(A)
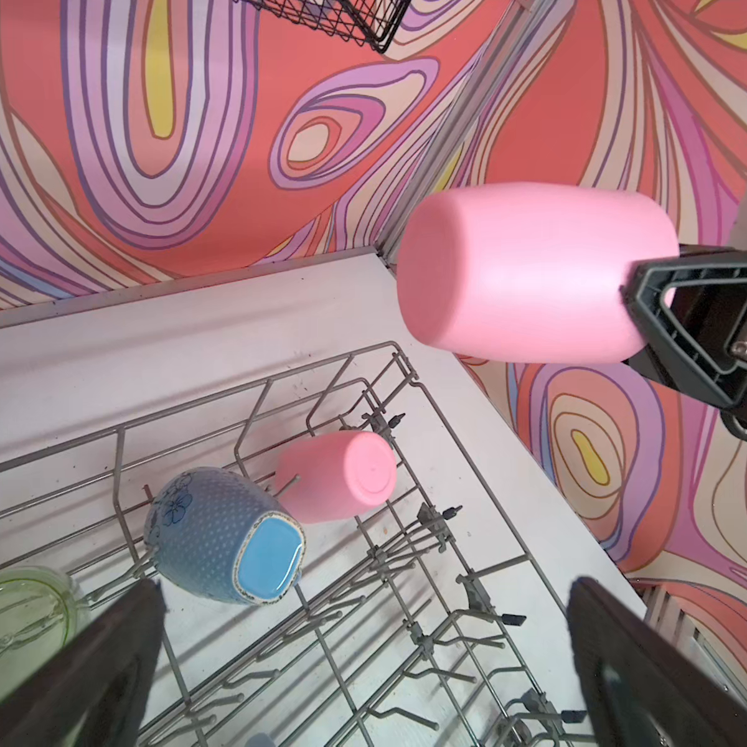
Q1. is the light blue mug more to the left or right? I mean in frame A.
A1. left

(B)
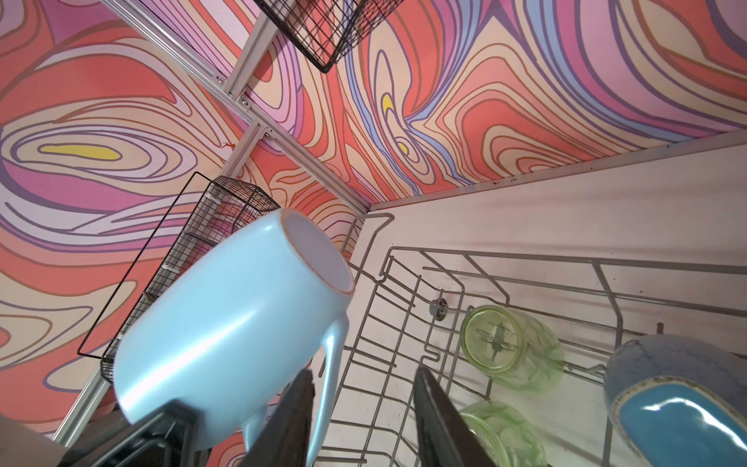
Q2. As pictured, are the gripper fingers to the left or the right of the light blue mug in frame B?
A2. right

